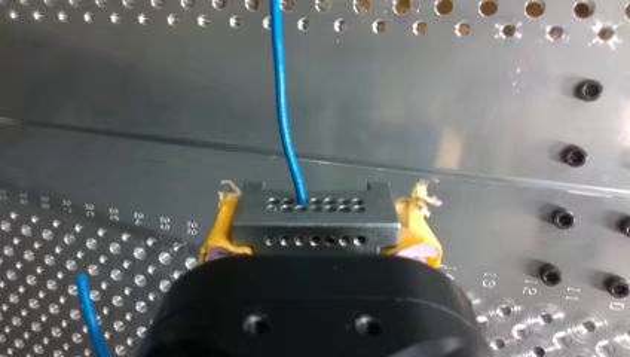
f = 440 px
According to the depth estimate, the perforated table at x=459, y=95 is 22.0 cm from the camera.
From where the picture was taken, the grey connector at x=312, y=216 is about 11.5 cm away.
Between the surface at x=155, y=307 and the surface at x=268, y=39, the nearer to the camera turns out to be the surface at x=268, y=39.
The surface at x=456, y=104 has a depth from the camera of 22.2 cm.
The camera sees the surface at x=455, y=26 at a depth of 21.4 cm.
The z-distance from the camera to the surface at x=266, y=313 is 7.4 cm.
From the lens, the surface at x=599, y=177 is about 21.0 cm away.
